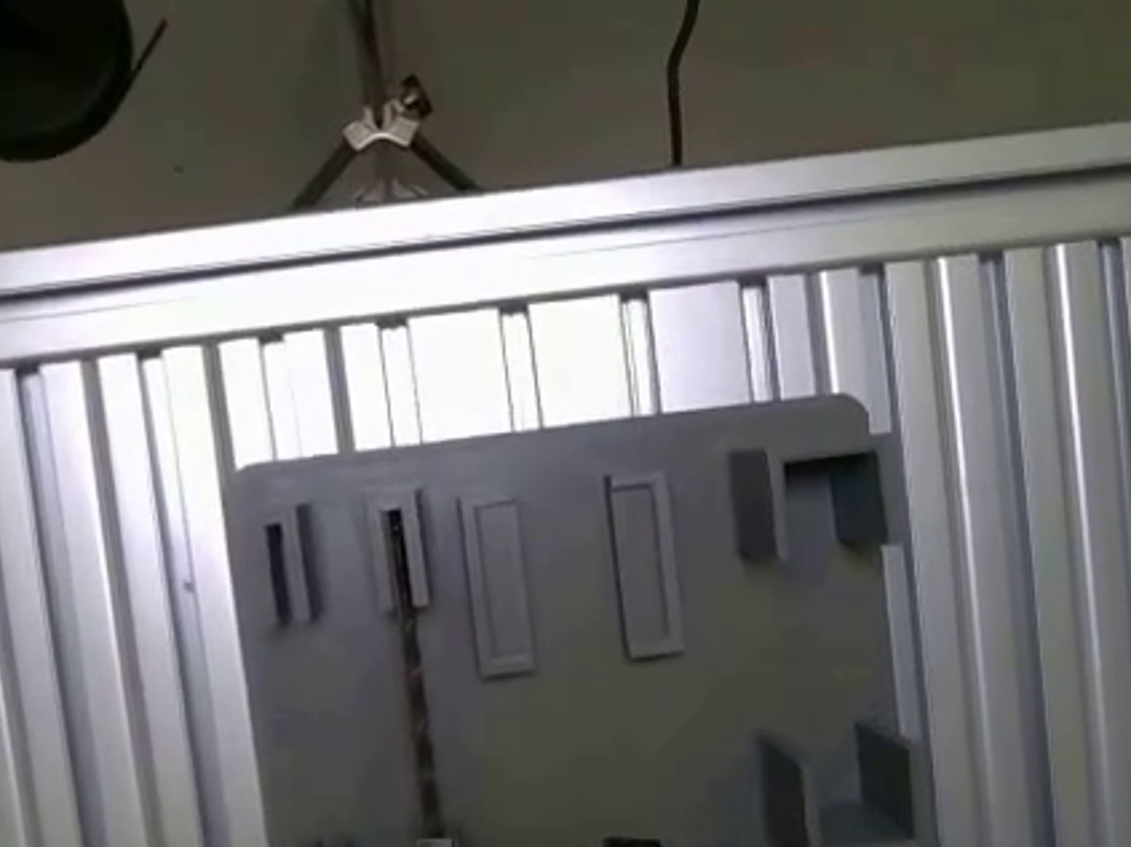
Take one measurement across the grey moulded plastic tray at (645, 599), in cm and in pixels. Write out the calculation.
Real span ~ 20.5 cm
Edge pixels: (266, 791), (892, 714)
Apparent span = sqrt((892 - 266)**2 + (791 - 714)**2) = 631 px
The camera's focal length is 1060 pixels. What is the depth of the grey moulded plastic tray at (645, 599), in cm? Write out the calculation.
Depth = focal length * real span / apparent span = 1060 * 20.5 / 631 = 34.4 cm
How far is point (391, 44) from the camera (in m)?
1.111
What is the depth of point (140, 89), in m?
1.115
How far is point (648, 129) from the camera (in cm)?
111.8
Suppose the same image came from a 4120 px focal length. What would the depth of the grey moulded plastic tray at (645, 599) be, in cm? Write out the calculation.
Depth = focal length * real span / apparent span = 4120 * 20.5 / 631 = 133.9 cm
